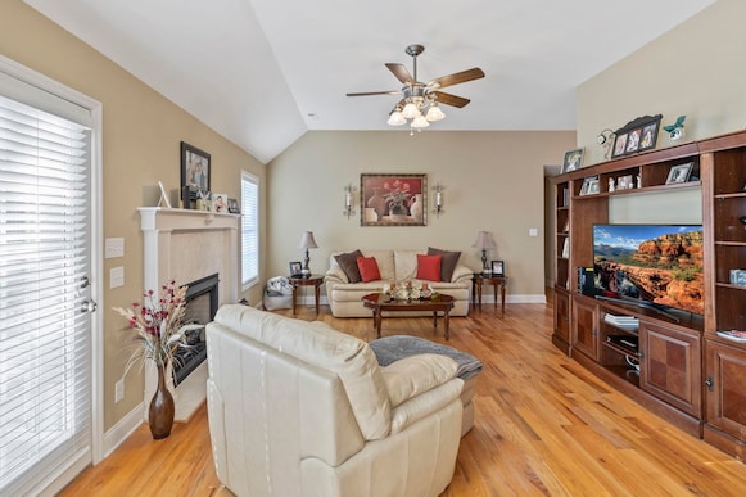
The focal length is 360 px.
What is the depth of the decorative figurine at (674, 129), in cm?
267.0
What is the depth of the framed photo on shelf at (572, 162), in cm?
379.9
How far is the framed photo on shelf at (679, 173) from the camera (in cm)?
260.2
